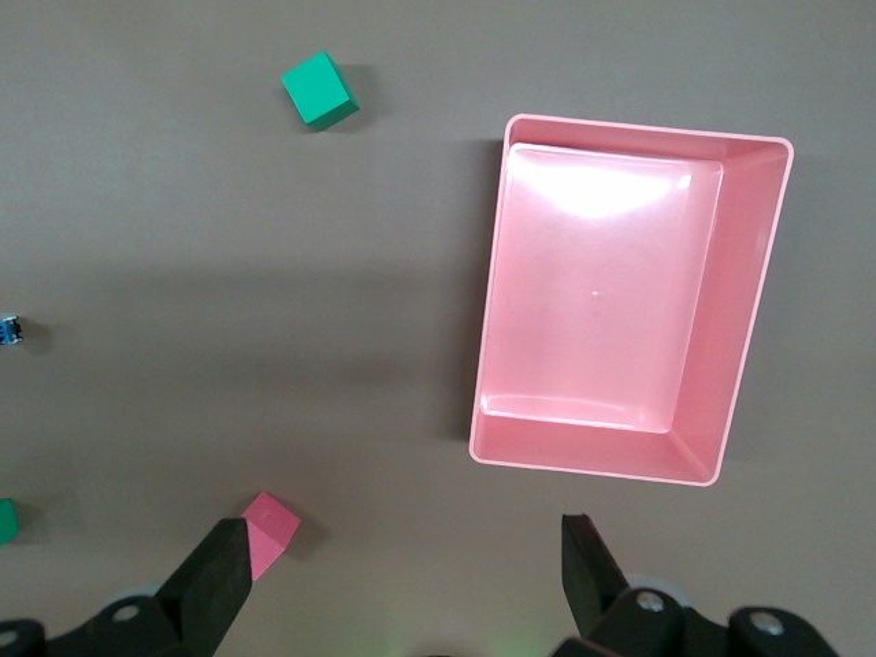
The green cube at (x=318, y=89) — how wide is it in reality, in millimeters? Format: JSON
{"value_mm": 50}

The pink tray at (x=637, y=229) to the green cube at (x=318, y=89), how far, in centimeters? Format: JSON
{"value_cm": 34.7}

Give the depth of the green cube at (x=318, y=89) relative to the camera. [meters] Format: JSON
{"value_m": 0.493}

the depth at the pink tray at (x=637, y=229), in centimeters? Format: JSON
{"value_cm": 55.3}

